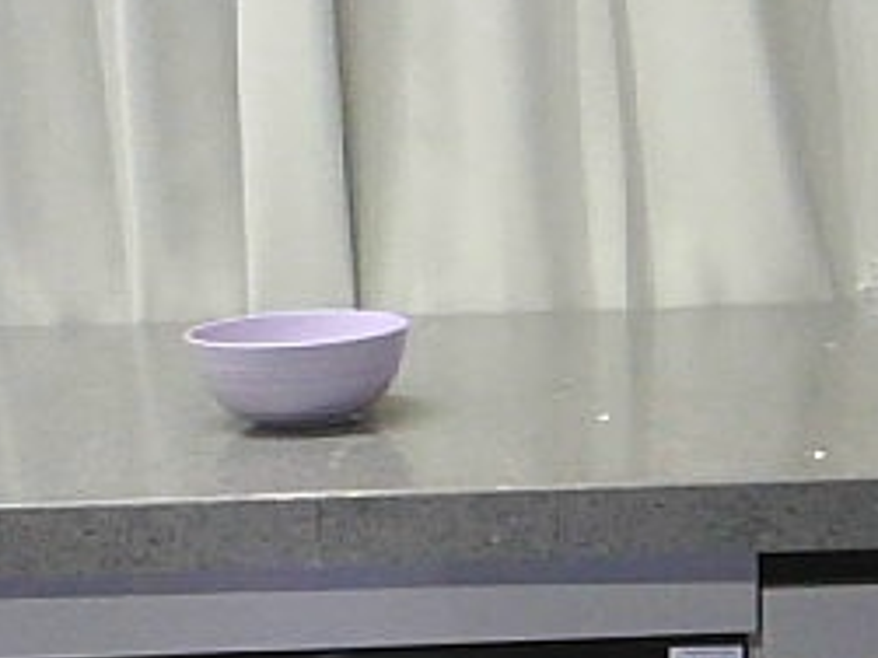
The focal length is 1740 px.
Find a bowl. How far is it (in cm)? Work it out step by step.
Position in the image: (288, 365)
Edges: (204, 367), (397, 367)
Apparent size = 397 − 204 = 193 px
True size ≈ 11.1 cm
Depth = focal length × true size ÷ apparent size = 1740 × 11.1 ÷ 193 = 100.1 cm
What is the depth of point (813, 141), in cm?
149.1
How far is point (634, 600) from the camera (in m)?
0.918
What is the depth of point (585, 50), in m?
1.477
